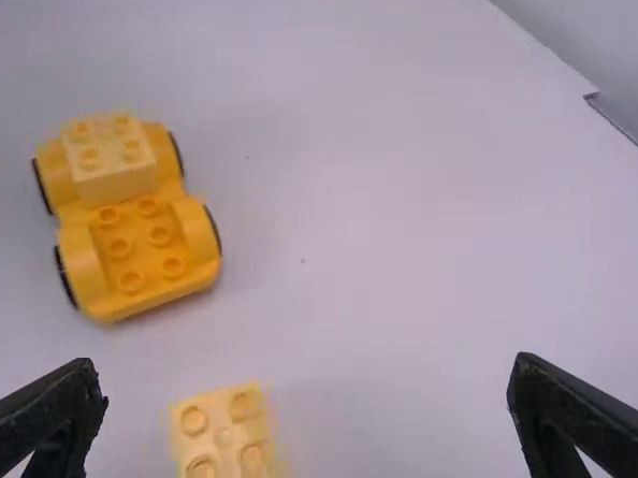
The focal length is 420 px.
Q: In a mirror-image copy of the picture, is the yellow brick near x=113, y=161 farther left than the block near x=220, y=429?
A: no
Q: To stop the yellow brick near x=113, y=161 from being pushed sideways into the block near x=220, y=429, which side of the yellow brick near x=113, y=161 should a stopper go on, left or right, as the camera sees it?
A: right
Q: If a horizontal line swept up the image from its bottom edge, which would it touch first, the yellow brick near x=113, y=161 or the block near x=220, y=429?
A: the block
